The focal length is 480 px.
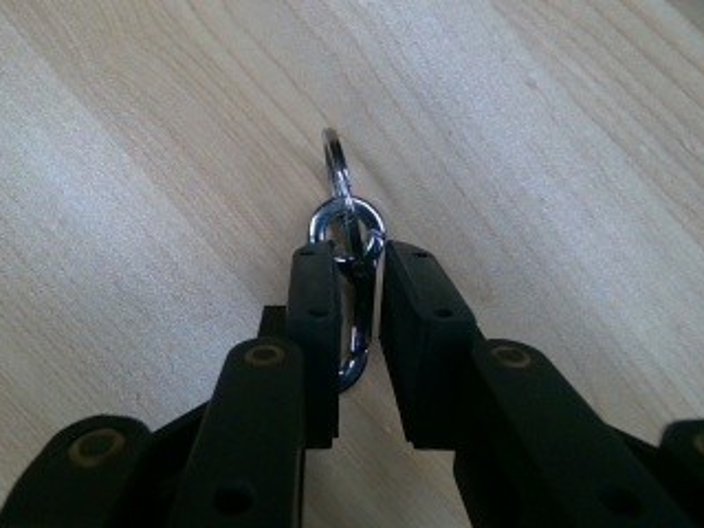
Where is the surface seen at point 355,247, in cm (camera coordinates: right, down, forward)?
(0.0, -0.3, 9.7)

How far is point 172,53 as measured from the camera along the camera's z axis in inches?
4.42

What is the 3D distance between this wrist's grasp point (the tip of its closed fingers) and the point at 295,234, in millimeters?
20

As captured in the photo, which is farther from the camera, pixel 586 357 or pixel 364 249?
pixel 586 357

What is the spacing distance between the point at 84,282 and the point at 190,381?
0.036 metres

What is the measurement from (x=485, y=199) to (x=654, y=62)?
0.053 meters

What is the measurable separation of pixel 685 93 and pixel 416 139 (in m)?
0.067

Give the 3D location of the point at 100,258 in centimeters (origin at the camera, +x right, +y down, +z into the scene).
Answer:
(-6.2, -0.1, 11.3)

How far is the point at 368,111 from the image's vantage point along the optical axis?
0.117 metres

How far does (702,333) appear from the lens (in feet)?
0.416

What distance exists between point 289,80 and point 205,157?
28 mm

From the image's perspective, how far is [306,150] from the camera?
0.381ft

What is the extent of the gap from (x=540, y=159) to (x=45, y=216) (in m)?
0.122

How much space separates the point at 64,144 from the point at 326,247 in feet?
0.238

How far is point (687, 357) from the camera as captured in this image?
0.416 ft

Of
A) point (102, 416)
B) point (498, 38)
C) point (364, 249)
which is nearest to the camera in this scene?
point (102, 416)

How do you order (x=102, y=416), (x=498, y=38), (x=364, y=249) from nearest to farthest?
(x=102, y=416) → (x=364, y=249) → (x=498, y=38)

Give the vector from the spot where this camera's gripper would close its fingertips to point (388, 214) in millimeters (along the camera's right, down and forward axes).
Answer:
(8, -18, 4)

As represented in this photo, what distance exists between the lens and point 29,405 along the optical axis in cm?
11.3

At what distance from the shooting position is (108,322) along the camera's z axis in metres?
0.114

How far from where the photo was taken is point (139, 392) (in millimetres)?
115

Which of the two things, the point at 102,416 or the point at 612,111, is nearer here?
the point at 102,416

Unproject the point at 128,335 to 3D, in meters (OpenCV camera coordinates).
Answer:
(-0.055, 0.018, 0.115)

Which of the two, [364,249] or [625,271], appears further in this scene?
[625,271]

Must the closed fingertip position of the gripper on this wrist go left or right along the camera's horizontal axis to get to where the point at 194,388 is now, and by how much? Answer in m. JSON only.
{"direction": "left", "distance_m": 0.040}

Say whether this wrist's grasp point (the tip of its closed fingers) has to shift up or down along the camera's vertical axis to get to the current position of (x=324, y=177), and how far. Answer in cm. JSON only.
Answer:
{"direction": "up", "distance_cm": 2.8}

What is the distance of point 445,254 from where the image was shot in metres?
0.120
